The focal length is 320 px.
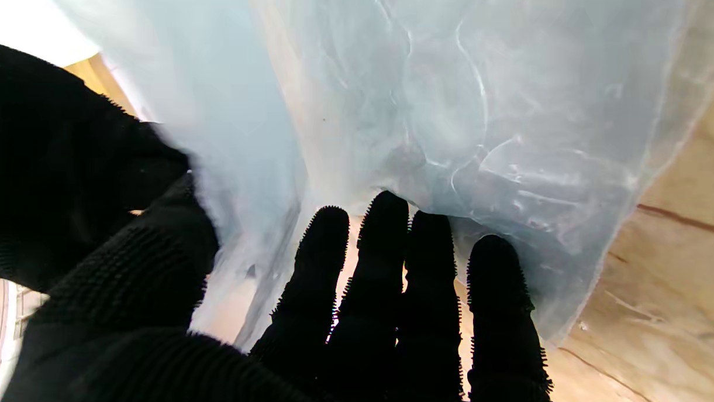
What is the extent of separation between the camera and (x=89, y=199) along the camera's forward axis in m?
0.139

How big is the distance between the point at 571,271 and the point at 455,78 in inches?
2.67

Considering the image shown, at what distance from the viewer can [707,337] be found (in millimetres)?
72

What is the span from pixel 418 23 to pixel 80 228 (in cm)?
16.0

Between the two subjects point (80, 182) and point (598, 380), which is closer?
point (598, 380)

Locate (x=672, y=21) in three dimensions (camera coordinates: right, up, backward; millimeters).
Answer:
(54, 31, -55)

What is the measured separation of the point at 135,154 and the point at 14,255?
62mm

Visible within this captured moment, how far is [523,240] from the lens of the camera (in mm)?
103

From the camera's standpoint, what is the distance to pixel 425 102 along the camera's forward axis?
0.103 m

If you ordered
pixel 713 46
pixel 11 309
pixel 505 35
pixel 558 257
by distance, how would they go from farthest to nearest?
pixel 11 309
pixel 558 257
pixel 505 35
pixel 713 46

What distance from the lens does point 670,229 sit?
0.069m

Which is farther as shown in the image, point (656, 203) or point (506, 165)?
point (506, 165)

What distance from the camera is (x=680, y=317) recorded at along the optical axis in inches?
2.96

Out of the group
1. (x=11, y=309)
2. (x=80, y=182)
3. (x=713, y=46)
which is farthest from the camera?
(x=11, y=309)

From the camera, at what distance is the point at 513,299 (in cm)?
9.7

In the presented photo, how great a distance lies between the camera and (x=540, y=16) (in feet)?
0.221

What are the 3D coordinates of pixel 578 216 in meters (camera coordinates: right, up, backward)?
(0.060, -0.004, -0.087)

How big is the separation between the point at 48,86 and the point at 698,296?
8.97 inches

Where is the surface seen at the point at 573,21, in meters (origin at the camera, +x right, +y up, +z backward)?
(0.043, 0.035, -0.064)

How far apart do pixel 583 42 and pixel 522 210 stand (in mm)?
47

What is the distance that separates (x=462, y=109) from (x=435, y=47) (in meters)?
0.019

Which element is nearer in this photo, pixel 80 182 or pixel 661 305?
pixel 661 305

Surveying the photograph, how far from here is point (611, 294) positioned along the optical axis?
0.088 metres
